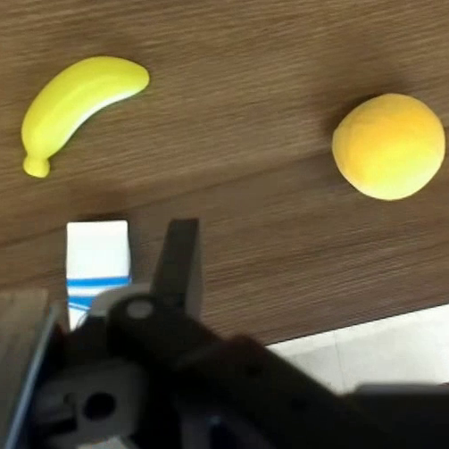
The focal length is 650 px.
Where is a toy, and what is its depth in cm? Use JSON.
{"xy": [103, 80], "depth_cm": 38.8}
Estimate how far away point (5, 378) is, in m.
0.094
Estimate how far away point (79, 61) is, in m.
0.395
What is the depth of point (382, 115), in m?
0.414
